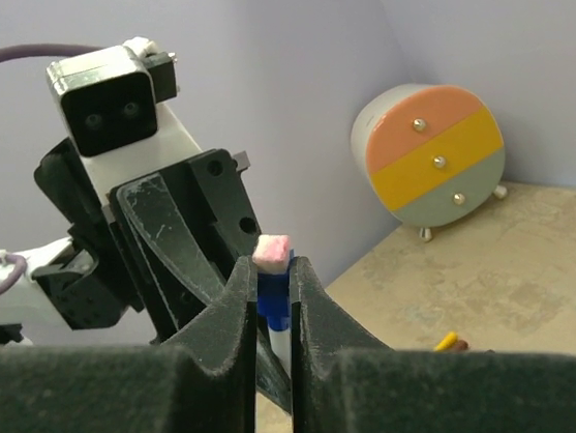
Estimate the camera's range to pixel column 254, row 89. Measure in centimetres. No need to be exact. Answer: It's about 82 cm away.
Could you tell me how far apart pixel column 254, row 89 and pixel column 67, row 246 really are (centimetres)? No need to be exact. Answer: My estimate is 54 cm.
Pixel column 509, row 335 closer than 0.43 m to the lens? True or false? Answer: False.
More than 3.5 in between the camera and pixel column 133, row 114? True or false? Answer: True.
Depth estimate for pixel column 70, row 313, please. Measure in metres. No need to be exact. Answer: Depth: 0.34 m.
